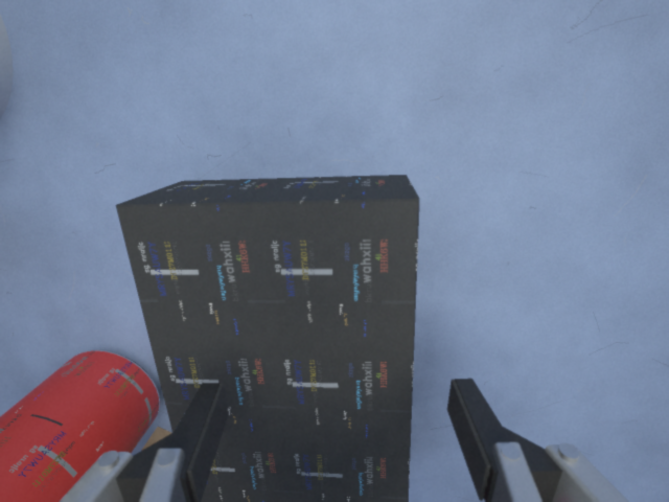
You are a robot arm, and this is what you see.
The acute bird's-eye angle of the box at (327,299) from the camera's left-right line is 88 degrees.
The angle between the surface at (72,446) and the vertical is 0 degrees.
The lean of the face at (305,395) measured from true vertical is 90 degrees.
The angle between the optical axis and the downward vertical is 21 degrees.
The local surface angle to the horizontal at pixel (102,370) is 90 degrees.
